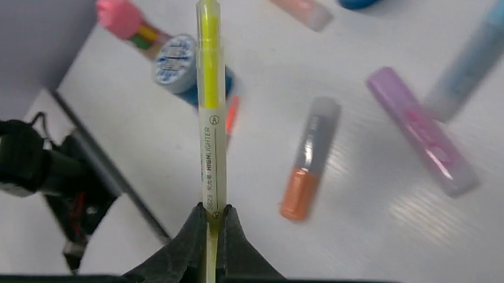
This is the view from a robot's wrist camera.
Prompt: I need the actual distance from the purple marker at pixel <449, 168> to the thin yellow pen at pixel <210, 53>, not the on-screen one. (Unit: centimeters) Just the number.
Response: 21.3

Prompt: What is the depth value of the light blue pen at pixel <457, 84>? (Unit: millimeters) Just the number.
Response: 259

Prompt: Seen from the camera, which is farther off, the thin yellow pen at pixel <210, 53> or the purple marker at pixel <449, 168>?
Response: purple marker

